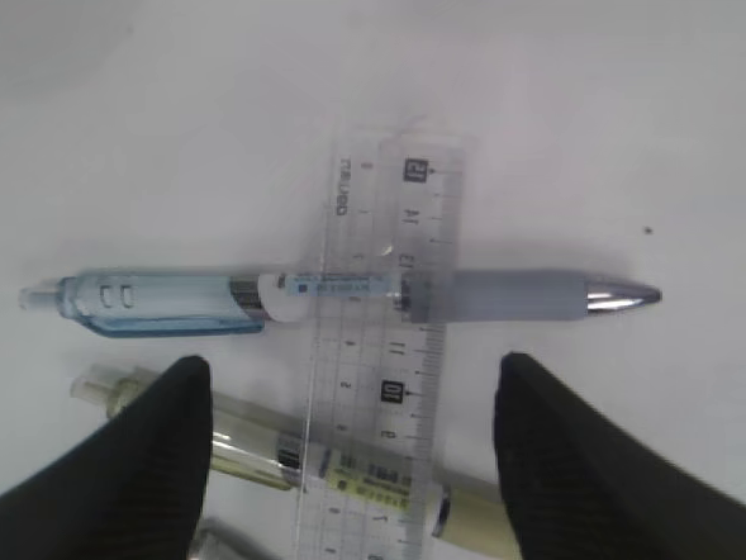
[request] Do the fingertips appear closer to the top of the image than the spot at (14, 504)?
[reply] yes
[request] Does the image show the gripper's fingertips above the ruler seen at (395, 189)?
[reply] no
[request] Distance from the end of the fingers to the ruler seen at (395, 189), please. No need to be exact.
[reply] around 2 inches
